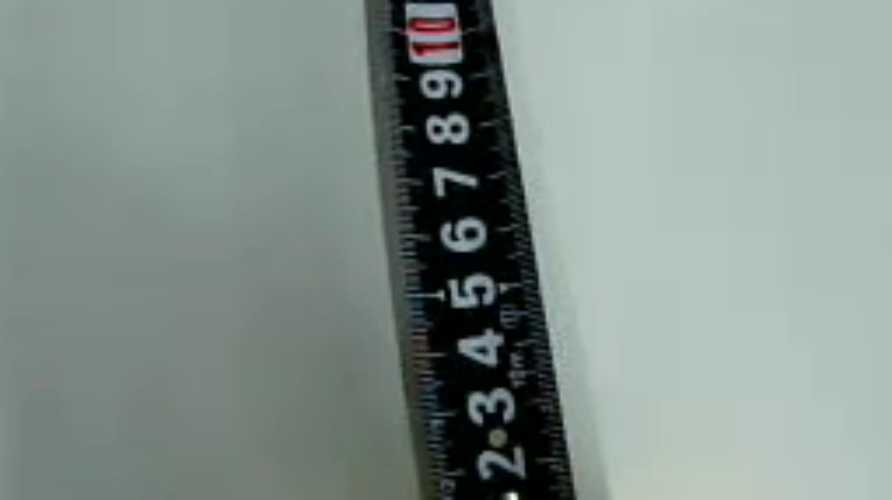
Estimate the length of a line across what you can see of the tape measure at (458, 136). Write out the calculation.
Real span ≈ 2.3 cm
Opposite edges: (381, 149), (513, 128)
Span in the image = √((513 - 381)² + (149 - 128)²) = 134 px
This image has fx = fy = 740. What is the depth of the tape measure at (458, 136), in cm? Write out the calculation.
Depth = focal length × real span / span in the image = 740 × 2.3 / 134 = 12.7 cm
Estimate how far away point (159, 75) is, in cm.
15.2
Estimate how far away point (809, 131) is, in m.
0.152
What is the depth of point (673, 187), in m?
0.148
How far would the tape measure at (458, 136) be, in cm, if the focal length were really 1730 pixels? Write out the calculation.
Depth = focal length × real span / span in the image = 1730 × 2.3 / 134 = 29.7 cm
